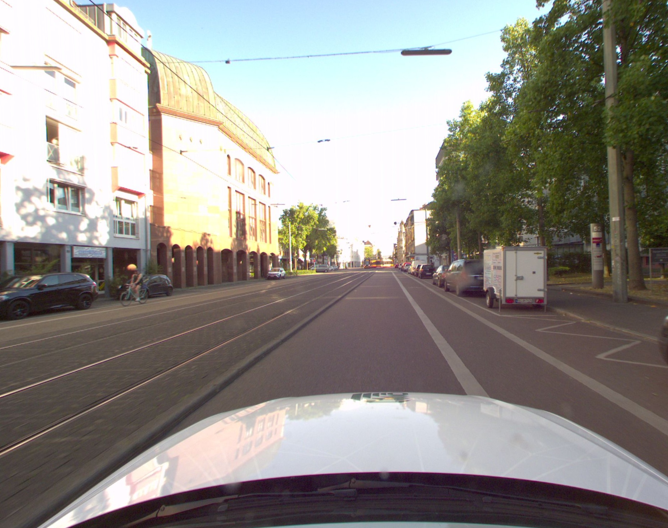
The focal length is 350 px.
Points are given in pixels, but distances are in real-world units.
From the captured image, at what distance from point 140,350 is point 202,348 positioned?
1168mm

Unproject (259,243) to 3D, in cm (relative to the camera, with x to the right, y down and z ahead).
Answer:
(-954, -277, 4816)

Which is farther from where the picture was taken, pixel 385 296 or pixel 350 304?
pixel 385 296

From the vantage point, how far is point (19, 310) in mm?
14908

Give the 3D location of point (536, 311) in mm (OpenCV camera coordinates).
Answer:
(6387, 1486, 10249)

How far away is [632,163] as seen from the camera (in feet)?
37.9

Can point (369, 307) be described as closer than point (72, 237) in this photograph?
Yes

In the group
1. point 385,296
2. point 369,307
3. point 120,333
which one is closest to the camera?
point 120,333

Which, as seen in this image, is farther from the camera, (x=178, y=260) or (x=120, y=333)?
(x=178, y=260)

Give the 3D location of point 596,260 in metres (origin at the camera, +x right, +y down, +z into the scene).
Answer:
(11.10, -0.13, 13.48)

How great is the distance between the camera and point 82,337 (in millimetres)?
8754

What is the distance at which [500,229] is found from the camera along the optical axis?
24.9m

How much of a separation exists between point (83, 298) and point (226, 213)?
71.6 feet

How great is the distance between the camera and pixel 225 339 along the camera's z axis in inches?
299

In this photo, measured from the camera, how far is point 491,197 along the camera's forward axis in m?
26.2

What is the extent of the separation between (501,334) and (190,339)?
654 cm

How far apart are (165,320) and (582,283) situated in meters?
19.3

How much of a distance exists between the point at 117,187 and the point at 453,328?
23037mm

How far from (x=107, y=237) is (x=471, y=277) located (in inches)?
844

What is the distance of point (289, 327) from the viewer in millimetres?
8385

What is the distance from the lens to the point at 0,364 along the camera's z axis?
6539 mm

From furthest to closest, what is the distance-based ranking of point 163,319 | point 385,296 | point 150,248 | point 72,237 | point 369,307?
point 150,248, point 72,237, point 385,296, point 369,307, point 163,319

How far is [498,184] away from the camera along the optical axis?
21311 millimetres
